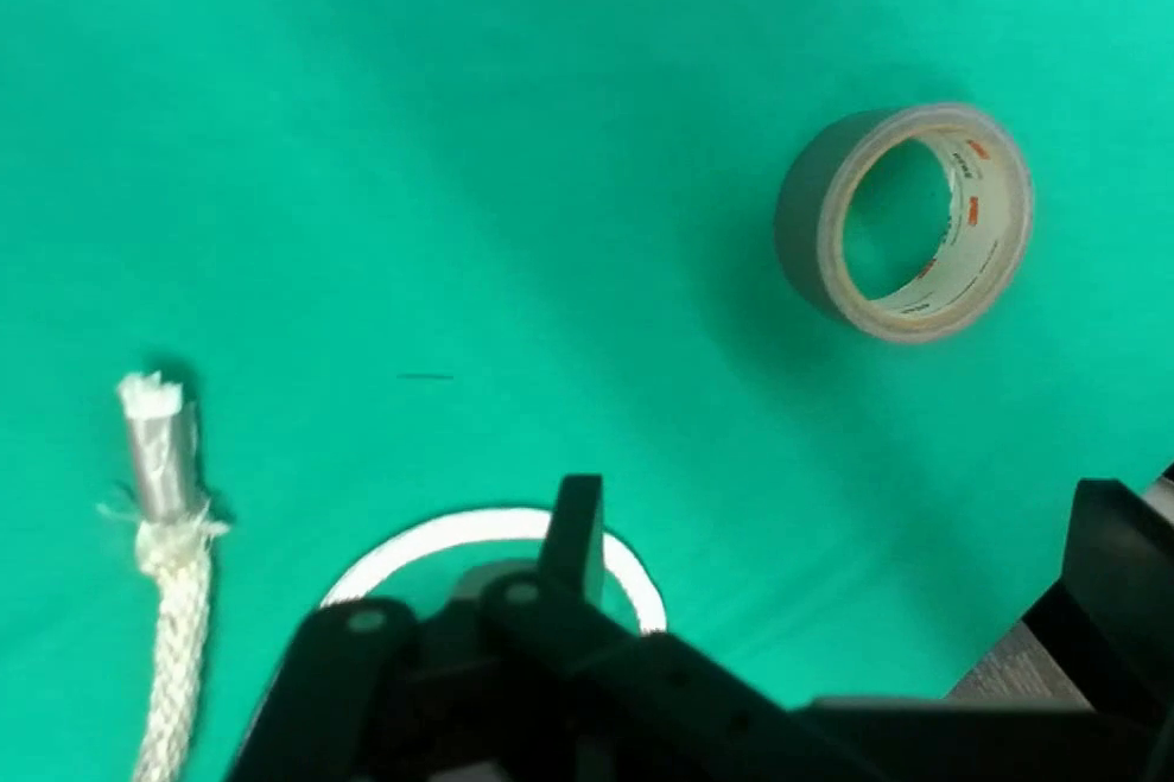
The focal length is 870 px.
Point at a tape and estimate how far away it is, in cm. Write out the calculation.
Pixel: (953, 288)
Edges: (777, 240), (1032, 211)
Size in pixels = sqrt((1032 - 777)**2 + (240 - 211)**2) = 257 px
Actual size ~ 10.7 cm
Depth = focal length * actual size / size in pixels = 870 * 10.7 / 257 = 36.2 cm
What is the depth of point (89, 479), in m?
0.352
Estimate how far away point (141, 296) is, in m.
0.338
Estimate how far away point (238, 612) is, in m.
0.382
